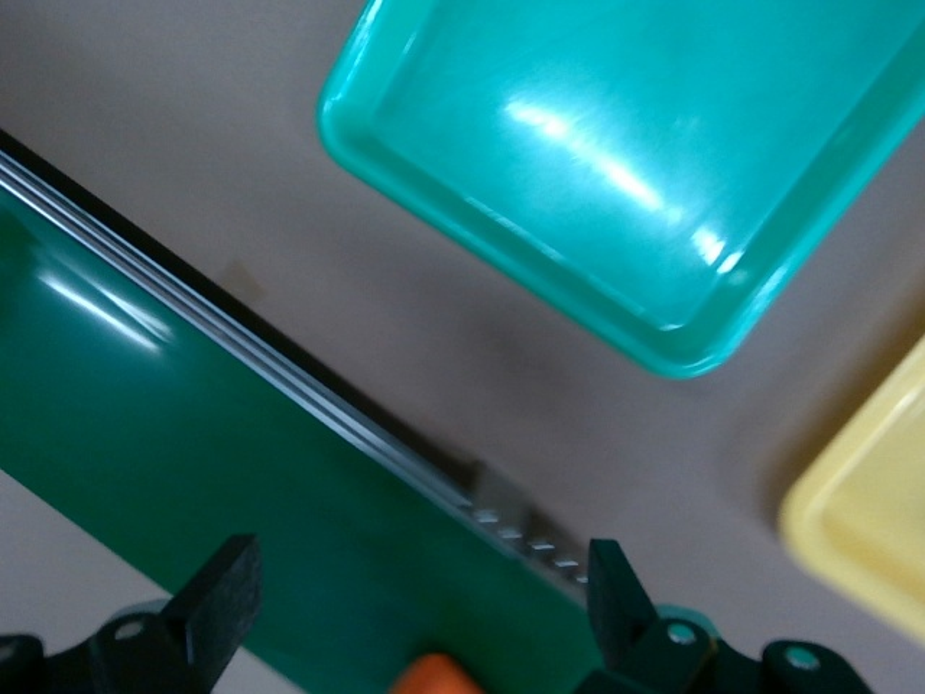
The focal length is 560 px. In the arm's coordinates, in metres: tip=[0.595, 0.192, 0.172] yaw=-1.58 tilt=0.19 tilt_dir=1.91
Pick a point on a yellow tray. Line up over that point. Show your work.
Yellow tray: at (853, 516)
Going straight down, the gripper lands at: (497, 397)
Gap right in the picture ≈ 0.201 m
Gap up in the picture ≈ -0.061 m
Picture right, in the arm's axes = (cos(yaw), sin(yaw)) = (cos(-1.58), sin(-1.58)) = (-0.009, -1.000)
Picture up, in the arm's axes = (-sin(yaw), cos(yaw)) = (1.000, -0.009)
Move = gap right * picture right + gap up * picture up = 0.201 * (-0.009, -1.000) + (-0.061) * (1.000, -0.009) = (-0.063, -0.200) m
Goal = tip + move = (0.595, 0.192) + (-0.063, -0.200) = (0.532, -0.008) m
Length of the move = sqrt((-0.063)^2 + (-0.200)^2) = 0.210 m
Already lined up (within 0.02 m)? 0.210 >= 0.02, so no
